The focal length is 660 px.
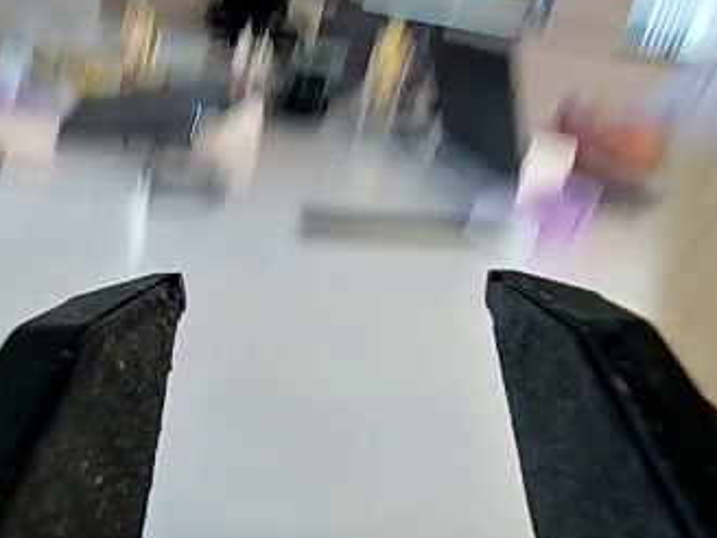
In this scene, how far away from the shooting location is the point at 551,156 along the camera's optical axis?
779 millimetres

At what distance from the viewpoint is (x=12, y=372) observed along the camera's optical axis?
0.065 meters

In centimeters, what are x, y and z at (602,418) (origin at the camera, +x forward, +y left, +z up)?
(6.7, -2.4, -1.5)

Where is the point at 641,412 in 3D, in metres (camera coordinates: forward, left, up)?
(0.064, -0.026, -0.013)

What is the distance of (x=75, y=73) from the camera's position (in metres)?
1.072

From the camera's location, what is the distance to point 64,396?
63mm

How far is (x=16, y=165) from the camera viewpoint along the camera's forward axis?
67.1 centimetres

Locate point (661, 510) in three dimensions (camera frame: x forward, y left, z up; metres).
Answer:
(0.058, -0.025, -0.020)

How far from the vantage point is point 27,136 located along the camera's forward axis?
27.71 inches

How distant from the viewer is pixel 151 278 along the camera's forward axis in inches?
3.62

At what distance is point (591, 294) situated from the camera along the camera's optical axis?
8.4 cm

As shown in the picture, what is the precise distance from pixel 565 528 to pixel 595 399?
0.057 ft

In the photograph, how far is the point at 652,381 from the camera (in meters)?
0.067
